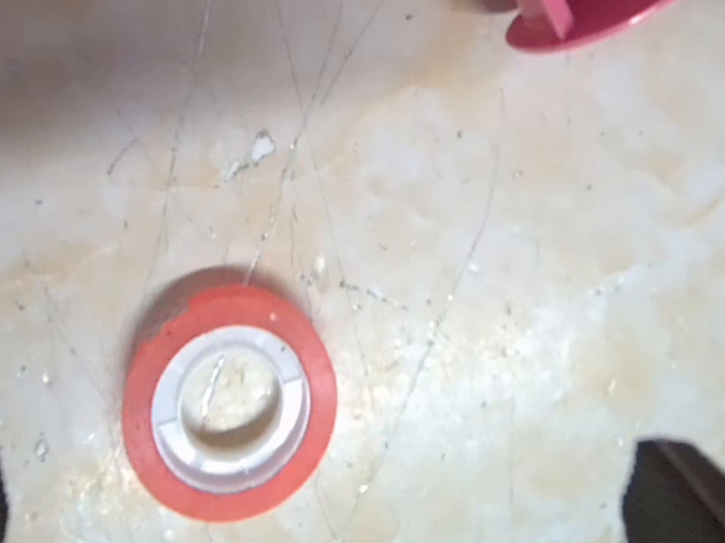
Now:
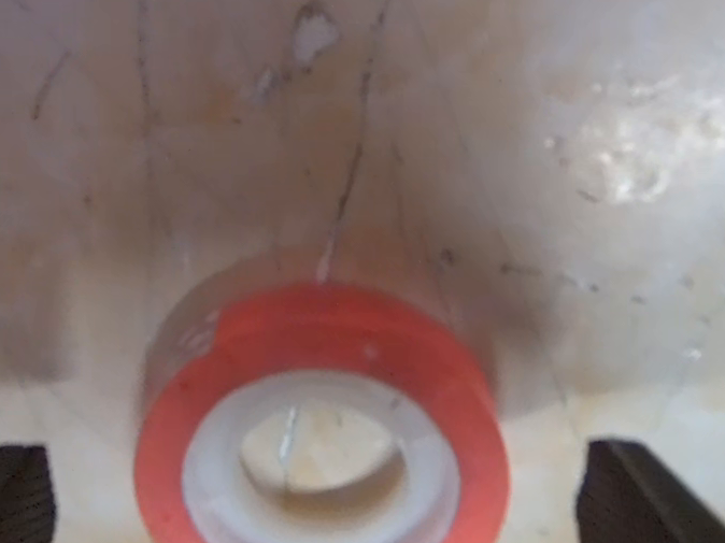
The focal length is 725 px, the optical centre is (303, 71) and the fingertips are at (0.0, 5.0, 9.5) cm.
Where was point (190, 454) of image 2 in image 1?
[161, 384]
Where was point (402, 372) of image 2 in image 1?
[288, 333]
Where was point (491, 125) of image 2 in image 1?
[341, 203]
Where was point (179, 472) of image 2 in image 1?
[152, 396]
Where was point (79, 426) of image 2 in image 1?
[82, 378]
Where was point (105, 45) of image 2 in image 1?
[157, 138]
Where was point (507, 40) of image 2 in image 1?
[351, 160]
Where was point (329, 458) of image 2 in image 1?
[232, 407]
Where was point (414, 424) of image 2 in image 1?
[290, 368]
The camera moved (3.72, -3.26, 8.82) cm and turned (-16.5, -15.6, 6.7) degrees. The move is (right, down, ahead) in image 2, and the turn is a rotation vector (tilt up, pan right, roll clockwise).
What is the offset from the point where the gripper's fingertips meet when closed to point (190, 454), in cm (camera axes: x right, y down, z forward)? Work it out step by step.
Match in image 1: (161, 384)
Lens distortion: small
Corrected for the turn = (161, 384) rotated by (16.5, 15.6, -6.7) degrees = (387, 158)
Parallax in y = 158 - 454 = -296 px
Pixels from centre = 158 - 71 = 87 px
Depth = (focal length * move down - pixels from centre * move ahead) / parallax = (725 * (-3.26) - 87 * 8.82) / (-296) = (-2363.5 - 767.34) / (-296) = -3130.84 / (-296) = 10.6 cm
Right of the camera ≈ -1.7 cm
Down from the camera ≈ 5.2 cm
Offset = (right, down, depth) - fingertips = (-1.7, 5.2, 10.6) - (0.0, 5.0, 9.5) = (-1.7, 0.2, 1.1) cm
Between the fingers? maybe
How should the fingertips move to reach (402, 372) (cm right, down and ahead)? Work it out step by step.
Match in image 1: (288, 333)
Lens distortion: small
Corrected for the turn = (288, 333) rotated by (16.5, 15.6, -6.7) degrees = (504, 107)
Parallax in y = 107 - 372 = -265 px
Pixels from centre = 107 - 71 = 36 px
Depth = (focal length * move down - pixels from centre * move ahead) / parallax = (725 * (-3.26) - 36 * 8.82) / (-265) = (-2363.5 - 317.52) / (-265) = -2681.02 / (-265) = 10.1 cm
Right of the camera ≈ 1.4 cm
Down from the camera ≈ 3.9 cm
Offset = (right, down, depth) - fingertips = (1.4, 3.9, 10.1) - (0.0, 5.0, 9.5) = (1.4, -1.1, 0.6) cm
Between the fingers? maybe
